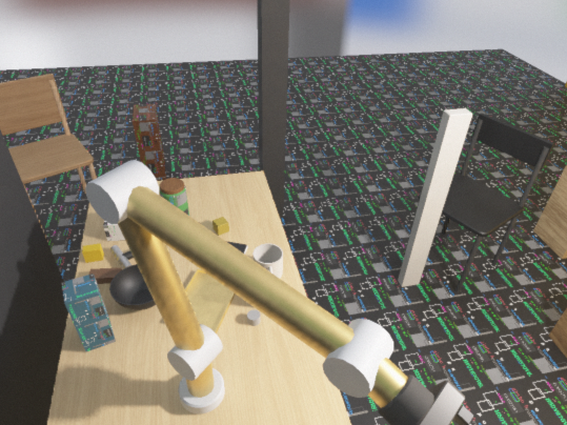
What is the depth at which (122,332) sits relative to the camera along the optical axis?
3.750ft

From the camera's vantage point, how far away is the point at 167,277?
2.613ft

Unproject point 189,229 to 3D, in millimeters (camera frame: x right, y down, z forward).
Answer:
(-145, 27, 688)

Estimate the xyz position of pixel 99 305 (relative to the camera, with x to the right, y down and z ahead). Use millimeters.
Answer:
(-429, 218, 1031)

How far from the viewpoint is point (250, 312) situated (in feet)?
3.845

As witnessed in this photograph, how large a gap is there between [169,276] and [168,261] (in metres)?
0.028

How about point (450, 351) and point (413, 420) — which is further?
point (450, 351)

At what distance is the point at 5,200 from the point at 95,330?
663mm

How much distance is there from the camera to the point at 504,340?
2.239 meters

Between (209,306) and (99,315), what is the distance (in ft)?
0.943

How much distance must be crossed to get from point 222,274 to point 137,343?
1.903 feet

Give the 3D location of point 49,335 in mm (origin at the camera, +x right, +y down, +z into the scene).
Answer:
(-879, 462, 1665)

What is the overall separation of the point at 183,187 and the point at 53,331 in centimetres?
82.7

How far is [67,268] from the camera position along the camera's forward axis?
2.582 m

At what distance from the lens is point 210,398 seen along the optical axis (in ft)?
3.172

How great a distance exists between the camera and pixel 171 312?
0.826 m

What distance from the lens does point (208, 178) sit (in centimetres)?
172.8

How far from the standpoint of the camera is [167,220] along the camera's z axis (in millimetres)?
692

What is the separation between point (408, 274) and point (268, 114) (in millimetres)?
1205
